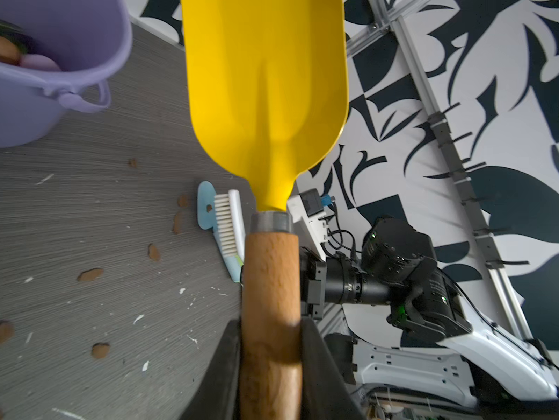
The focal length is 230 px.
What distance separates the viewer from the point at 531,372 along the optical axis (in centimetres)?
34.9

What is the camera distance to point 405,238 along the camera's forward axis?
10.91 inches

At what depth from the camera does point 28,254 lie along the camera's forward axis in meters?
0.250

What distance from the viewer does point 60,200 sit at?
0.934 ft

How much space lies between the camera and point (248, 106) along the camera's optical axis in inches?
4.24

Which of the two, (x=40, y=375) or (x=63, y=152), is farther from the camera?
(x=63, y=152)

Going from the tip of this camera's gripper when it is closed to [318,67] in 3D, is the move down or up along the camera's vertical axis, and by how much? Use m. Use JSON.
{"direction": "up", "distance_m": 0.109}

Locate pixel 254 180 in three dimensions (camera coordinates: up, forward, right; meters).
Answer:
(0.012, 0.099, -0.011)

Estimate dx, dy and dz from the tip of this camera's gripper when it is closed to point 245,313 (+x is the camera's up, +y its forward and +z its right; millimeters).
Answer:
(16, -20, -6)

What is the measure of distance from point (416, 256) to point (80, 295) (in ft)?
1.306

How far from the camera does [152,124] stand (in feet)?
1.375

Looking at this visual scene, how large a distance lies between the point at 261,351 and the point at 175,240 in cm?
37.4

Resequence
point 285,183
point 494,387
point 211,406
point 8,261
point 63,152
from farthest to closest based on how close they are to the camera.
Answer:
1. point 494,387
2. point 63,152
3. point 8,261
4. point 285,183
5. point 211,406

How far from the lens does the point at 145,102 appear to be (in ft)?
1.371

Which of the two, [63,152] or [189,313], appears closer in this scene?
[63,152]

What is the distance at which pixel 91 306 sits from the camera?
28.6cm

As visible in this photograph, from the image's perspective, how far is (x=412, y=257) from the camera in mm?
261

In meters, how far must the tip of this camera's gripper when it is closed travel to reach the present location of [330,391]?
0.039

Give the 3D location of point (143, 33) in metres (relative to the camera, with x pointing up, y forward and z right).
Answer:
(0.340, 0.457, -0.281)

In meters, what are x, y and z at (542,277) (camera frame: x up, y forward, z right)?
(-0.143, 0.568, 0.594)

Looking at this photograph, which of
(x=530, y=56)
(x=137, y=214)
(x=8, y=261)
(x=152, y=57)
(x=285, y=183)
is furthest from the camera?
(x=530, y=56)

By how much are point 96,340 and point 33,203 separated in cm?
17.2

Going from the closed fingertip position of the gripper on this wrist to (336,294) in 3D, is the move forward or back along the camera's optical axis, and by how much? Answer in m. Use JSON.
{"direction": "forward", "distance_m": 0.207}

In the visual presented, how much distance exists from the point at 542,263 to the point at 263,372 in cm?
78.0

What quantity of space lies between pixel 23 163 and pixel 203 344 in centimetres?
34.7

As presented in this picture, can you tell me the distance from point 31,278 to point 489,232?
2.854 feet

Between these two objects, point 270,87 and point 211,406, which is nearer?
point 211,406
